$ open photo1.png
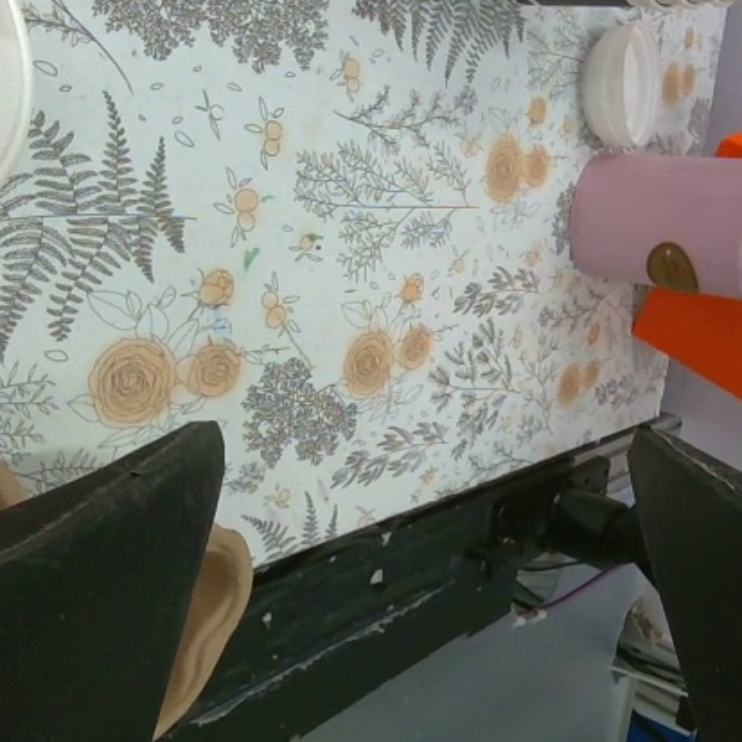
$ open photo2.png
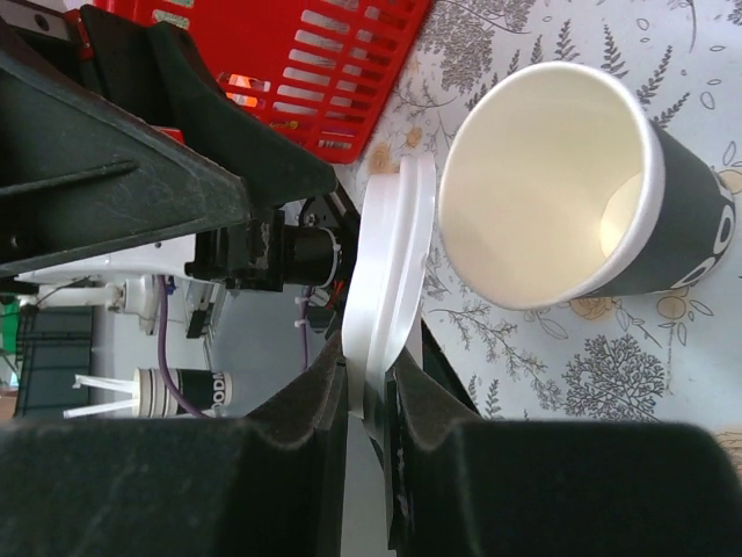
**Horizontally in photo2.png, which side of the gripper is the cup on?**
right

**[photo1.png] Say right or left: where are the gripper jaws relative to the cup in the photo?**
left

